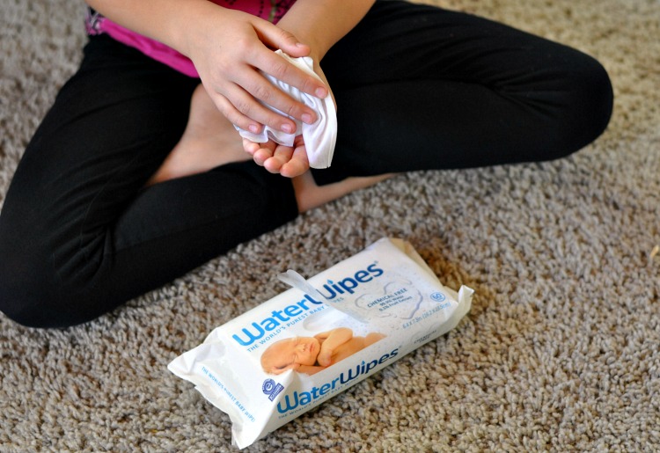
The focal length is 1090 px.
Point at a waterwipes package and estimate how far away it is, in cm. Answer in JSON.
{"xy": [321, 336], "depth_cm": 80.5}
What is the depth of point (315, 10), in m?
0.83
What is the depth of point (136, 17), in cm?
84.7
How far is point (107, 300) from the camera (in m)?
0.86
